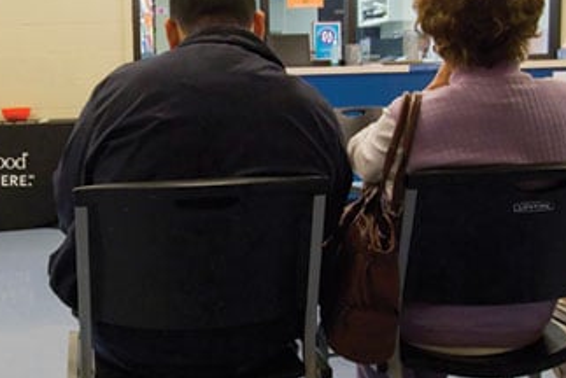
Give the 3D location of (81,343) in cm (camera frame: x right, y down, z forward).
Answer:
(-37, 28, 124)

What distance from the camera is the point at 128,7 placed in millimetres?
5753

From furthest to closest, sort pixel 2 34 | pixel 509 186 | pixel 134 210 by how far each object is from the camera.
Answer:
pixel 2 34
pixel 509 186
pixel 134 210

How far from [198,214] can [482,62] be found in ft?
2.38

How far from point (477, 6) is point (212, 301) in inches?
31.6

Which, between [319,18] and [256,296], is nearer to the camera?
[256,296]

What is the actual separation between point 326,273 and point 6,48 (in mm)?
4875

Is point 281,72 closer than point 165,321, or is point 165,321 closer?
point 165,321

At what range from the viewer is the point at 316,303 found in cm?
137

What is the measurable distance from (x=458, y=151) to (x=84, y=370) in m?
0.84

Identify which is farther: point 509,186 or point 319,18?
point 319,18

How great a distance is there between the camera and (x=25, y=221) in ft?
15.9

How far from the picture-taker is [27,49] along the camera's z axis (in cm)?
558

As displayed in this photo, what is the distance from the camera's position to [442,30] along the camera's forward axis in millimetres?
1537

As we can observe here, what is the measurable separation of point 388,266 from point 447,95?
1.25 ft

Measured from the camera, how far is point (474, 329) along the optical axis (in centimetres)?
152

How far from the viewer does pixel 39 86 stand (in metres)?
5.65

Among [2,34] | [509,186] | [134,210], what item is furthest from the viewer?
[2,34]

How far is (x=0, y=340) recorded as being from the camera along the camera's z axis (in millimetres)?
2675

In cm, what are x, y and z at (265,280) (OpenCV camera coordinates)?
(-4, 17, 130)

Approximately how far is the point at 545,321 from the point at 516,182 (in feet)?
1.30

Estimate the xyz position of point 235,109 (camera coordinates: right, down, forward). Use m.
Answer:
(-0.10, -0.15, 1.35)

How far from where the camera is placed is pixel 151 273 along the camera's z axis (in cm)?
121
